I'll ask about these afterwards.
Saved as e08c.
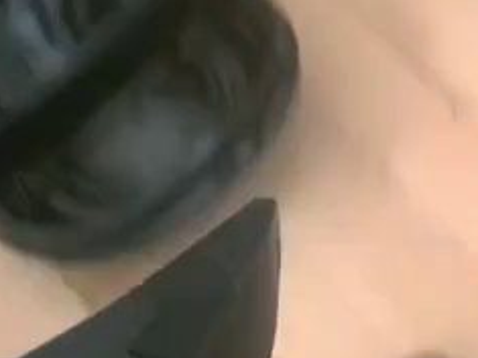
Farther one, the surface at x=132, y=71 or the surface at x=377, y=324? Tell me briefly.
It would be the surface at x=132, y=71.

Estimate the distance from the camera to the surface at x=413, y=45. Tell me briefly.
It's about 314 millimetres away.

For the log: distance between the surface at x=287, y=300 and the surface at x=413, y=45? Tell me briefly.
That's roughly 137 millimetres.

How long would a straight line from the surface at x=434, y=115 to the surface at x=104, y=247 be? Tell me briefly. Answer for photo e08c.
My estimate is 157 millimetres.

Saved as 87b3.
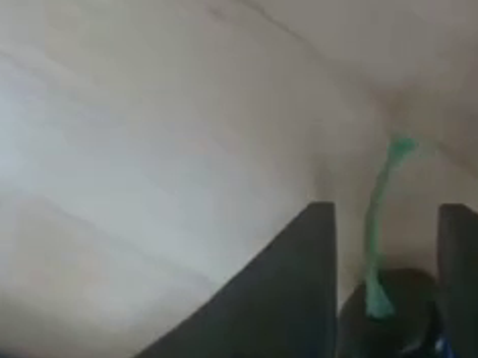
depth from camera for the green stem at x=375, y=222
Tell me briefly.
113 millimetres, roughly.

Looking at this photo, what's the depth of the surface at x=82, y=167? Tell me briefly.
About 110 millimetres.

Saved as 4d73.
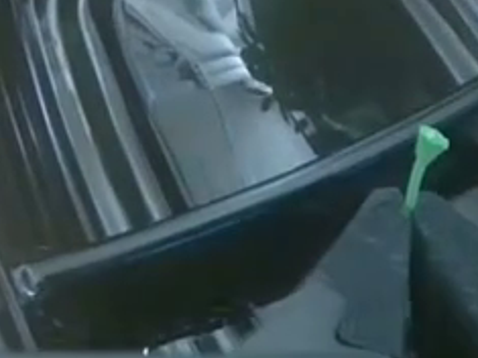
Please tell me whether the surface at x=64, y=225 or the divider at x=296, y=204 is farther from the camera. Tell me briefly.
The more distant is the surface at x=64, y=225.

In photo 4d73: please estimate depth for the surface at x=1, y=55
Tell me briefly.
Around 179 millimetres.

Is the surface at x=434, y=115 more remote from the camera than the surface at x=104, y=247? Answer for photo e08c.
yes

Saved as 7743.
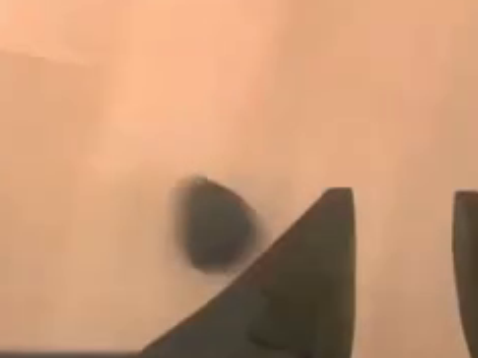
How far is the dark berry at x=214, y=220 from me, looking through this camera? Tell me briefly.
I'd estimate 202 millimetres.

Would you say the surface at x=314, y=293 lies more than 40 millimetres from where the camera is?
yes

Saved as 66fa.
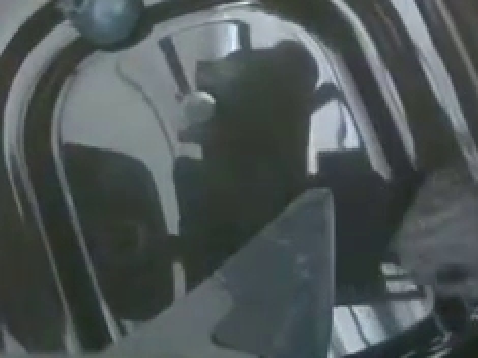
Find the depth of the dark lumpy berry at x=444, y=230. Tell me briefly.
It's 140 millimetres away.

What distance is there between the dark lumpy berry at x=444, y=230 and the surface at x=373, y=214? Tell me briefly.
Roughly 16 millimetres.

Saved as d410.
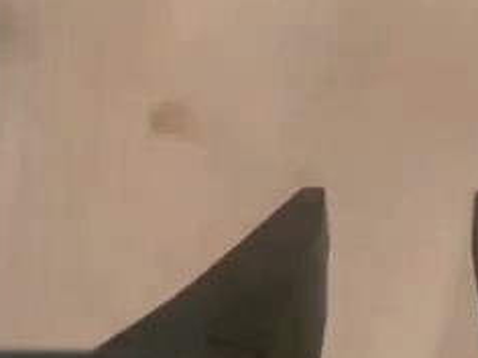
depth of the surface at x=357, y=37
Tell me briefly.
The depth is 173 millimetres.

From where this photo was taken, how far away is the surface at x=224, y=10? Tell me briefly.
I'd estimate 178 millimetres.

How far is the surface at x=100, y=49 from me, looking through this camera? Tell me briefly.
Around 188 millimetres.

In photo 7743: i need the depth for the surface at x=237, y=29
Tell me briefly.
Depth: 217 millimetres.

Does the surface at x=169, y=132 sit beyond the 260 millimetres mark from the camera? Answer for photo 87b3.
no

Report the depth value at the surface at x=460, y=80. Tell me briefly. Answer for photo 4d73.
Roughly 167 millimetres.

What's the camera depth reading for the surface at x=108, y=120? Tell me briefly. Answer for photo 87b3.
About 103 millimetres from the camera.

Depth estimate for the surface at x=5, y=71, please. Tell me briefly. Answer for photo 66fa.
That's 145 millimetres.

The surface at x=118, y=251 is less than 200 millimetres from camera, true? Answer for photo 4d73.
yes

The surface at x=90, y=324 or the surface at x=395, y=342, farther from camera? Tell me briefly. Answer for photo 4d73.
The surface at x=90, y=324 is more distant.

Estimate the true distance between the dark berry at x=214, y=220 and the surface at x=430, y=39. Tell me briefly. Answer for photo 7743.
Somewhere around 93 millimetres.

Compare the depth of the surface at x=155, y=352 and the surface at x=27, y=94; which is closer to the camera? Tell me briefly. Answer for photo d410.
Going with the surface at x=155, y=352.

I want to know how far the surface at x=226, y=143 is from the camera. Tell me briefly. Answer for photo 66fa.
That's 146 millimetres.

